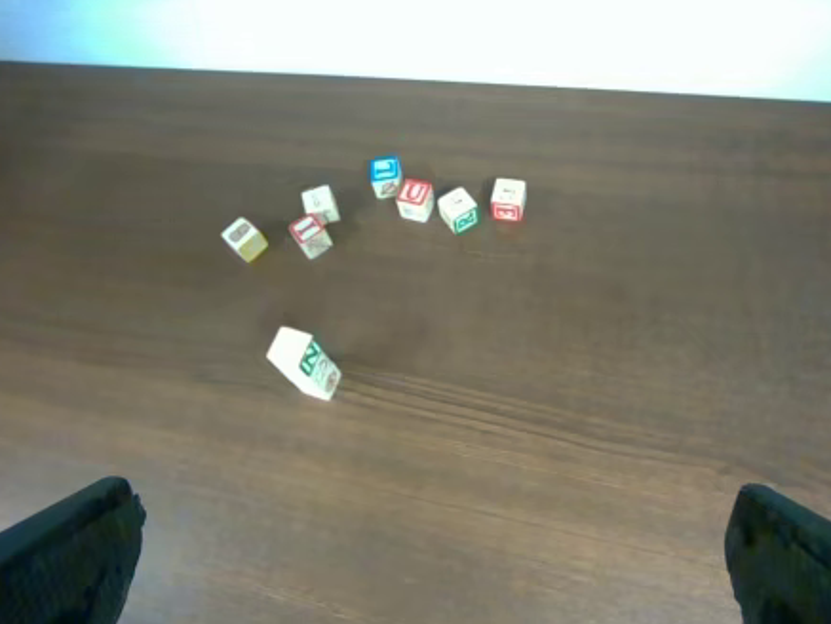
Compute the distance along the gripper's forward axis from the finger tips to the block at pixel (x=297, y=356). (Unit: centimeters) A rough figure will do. approx. 37 cm
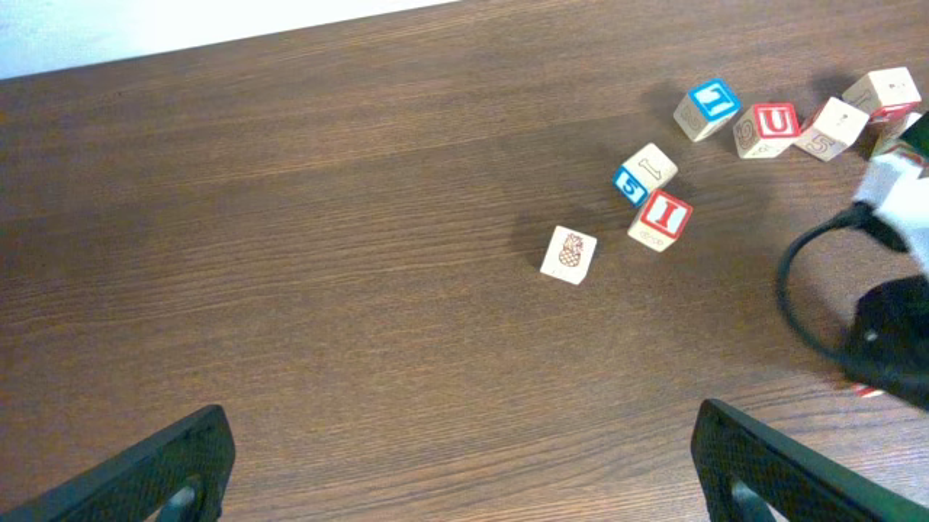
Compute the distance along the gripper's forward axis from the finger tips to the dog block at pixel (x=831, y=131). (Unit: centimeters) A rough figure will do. approx. 29 cm
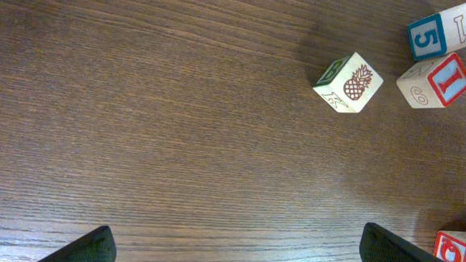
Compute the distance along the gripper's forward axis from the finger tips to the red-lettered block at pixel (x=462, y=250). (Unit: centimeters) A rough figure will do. approx. 9 cm
